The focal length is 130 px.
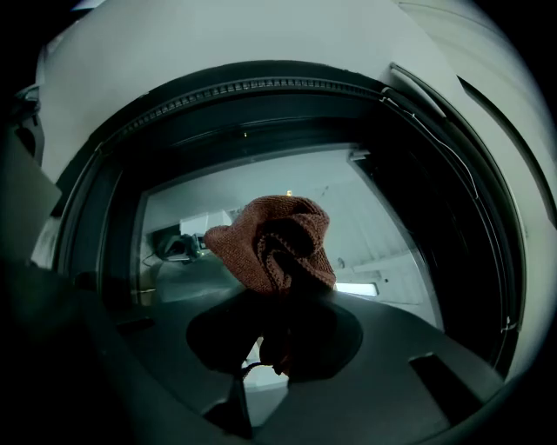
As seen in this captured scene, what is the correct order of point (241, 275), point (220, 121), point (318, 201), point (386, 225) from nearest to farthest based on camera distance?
point (241, 275) → point (220, 121) → point (386, 225) → point (318, 201)

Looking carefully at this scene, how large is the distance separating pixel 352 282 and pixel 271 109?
2578 mm

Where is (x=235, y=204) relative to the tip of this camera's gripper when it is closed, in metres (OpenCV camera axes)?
(-0.189, -0.120, 0.453)

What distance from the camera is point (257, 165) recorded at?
37.8 cm

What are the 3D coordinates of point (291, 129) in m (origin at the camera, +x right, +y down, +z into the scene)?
(0.028, -0.229, 0.292)

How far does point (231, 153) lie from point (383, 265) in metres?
2.04

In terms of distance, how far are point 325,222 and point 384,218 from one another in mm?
1900

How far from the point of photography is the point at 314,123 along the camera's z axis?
291 millimetres

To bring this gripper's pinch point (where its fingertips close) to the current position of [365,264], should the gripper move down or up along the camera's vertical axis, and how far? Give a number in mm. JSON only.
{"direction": "down", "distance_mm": 631}

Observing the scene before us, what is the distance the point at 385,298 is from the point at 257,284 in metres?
2.38

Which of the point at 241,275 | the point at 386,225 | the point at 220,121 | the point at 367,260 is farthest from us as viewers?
the point at 367,260

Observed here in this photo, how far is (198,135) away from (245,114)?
0.372ft

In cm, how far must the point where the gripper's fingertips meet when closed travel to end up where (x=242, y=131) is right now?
31.3

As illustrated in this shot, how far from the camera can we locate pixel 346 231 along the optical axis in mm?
2193

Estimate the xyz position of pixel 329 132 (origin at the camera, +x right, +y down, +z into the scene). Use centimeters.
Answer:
(14.2, -25.1, 32.4)

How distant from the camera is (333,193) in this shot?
2366 millimetres

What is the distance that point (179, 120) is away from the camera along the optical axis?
0.19 m

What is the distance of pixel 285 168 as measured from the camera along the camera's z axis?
0.43 m

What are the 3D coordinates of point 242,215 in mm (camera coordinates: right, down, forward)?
(-27, -3, 94)

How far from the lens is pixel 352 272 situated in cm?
205.4

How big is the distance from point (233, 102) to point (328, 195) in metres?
2.59

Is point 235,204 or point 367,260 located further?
point 367,260

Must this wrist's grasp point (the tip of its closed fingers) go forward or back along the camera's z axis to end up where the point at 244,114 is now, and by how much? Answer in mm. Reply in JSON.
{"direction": "forward", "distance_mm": 122}

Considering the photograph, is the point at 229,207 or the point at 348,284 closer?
the point at 229,207

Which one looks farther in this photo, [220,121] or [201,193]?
[201,193]

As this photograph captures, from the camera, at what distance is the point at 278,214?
3.89 inches

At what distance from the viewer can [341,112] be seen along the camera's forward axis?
26.8 centimetres
